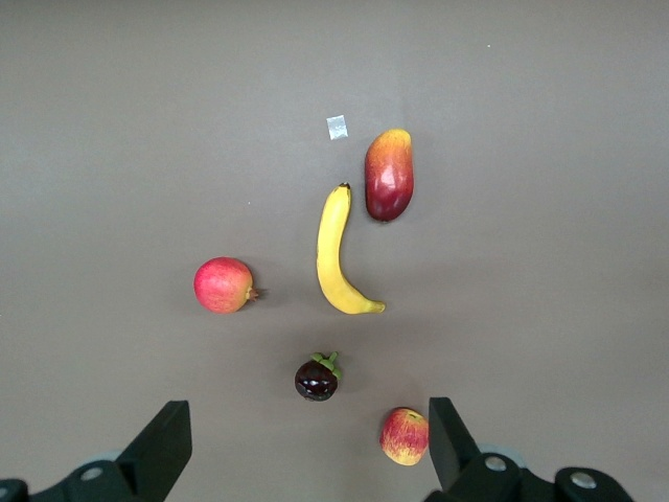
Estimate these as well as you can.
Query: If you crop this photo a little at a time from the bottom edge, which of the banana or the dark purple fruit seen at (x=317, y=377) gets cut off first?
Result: The dark purple fruit
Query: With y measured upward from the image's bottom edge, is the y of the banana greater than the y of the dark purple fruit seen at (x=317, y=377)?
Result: Yes
